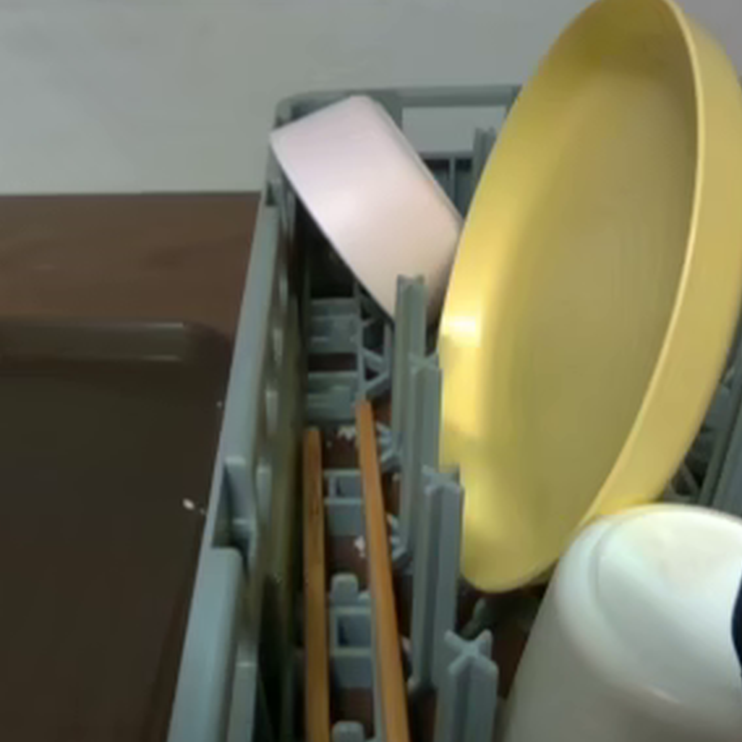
At its longest, the white bowl at pixel (374, 199) measures roughly 0.096 m.
Measured from the camera, the white bowl at pixel (374, 199) is 0.346 m away.
